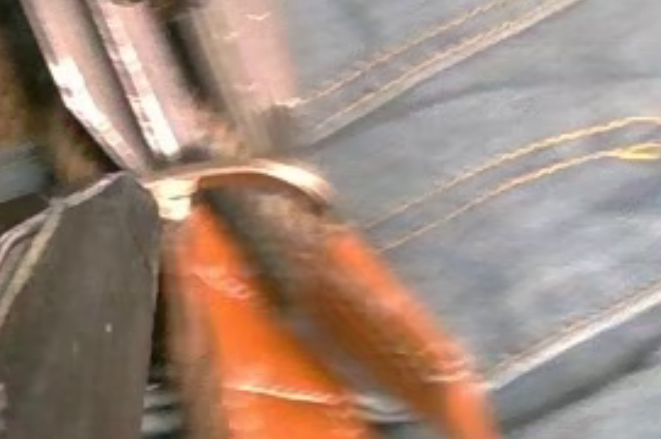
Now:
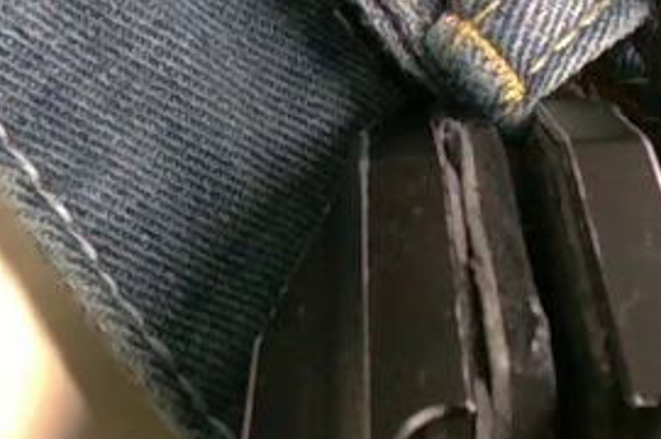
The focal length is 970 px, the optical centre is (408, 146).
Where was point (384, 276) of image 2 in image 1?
on the gripper
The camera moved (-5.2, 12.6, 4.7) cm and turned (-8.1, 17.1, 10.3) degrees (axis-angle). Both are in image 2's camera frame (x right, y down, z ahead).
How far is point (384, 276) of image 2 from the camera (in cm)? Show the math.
In image 1: it moves with the camera, so can't triangulate
Depth: about 6.5 cm
